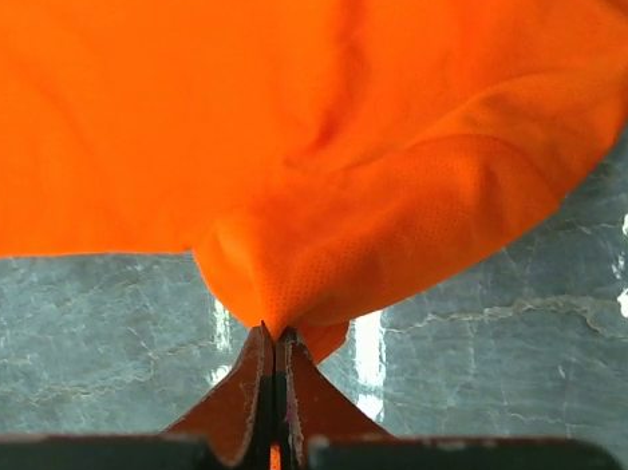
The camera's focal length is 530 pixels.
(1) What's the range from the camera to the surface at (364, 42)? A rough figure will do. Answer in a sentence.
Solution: I'd estimate 21 centimeters.
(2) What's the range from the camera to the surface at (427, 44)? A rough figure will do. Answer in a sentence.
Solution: I'd estimate 20 centimeters.
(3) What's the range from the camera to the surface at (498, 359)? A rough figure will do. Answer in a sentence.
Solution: I'd estimate 21 centimeters.
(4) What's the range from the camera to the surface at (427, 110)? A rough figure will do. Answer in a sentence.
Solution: I'd estimate 21 centimeters.
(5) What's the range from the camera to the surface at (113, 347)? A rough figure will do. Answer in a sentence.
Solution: I'd estimate 32 centimeters.
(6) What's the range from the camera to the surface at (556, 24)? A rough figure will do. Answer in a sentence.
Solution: I'd estimate 18 centimeters.
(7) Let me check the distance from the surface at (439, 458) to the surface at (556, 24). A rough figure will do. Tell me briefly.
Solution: Around 19 centimeters, point to point.
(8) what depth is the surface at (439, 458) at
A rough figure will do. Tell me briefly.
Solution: 3 centimeters from the camera.
